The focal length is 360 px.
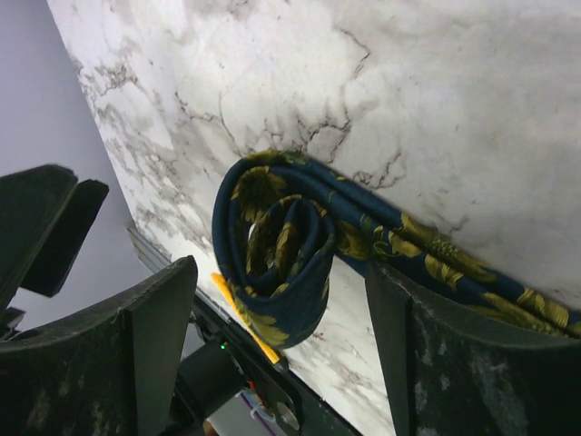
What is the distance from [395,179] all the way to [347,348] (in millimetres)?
124

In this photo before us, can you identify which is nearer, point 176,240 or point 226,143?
point 226,143

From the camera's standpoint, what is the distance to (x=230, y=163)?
22.2 cm

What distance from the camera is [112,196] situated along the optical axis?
520mm

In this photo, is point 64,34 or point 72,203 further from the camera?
point 64,34

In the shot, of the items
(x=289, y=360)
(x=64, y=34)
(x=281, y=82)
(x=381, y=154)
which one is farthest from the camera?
(x=64, y=34)

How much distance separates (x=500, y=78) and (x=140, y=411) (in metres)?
0.131

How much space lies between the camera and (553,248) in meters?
0.101

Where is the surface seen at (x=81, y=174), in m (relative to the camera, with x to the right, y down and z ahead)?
(-0.287, -0.062, 0.476)

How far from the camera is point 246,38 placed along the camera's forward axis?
6.30 inches

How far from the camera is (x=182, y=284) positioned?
0.133 m

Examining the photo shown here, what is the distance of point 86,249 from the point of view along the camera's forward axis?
0.527 meters

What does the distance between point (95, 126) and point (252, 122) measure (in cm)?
37.6

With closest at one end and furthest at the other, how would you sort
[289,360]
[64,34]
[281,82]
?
[281,82]
[289,360]
[64,34]

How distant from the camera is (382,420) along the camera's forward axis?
221 mm

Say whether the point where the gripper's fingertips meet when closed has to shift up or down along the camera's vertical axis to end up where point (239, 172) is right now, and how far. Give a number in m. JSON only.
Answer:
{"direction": "up", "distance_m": 0.041}

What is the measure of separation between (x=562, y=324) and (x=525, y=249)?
0.077 feet

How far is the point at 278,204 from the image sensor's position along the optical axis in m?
0.158

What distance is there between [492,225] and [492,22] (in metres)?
0.058

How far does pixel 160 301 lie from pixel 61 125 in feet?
1.440

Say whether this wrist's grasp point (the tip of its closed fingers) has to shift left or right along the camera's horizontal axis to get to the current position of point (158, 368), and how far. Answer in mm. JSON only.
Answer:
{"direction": "left", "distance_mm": 36}

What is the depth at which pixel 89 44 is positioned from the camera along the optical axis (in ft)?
1.055

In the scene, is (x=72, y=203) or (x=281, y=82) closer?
(x=281, y=82)

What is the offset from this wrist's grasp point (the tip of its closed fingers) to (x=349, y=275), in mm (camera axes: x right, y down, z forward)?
(34, 8, 31)

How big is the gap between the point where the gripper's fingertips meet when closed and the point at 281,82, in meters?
0.080

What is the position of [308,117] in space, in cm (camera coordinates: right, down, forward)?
(0.6, -4.4, 15.3)

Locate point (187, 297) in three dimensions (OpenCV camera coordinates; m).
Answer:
(-0.041, 0.030, 0.138)
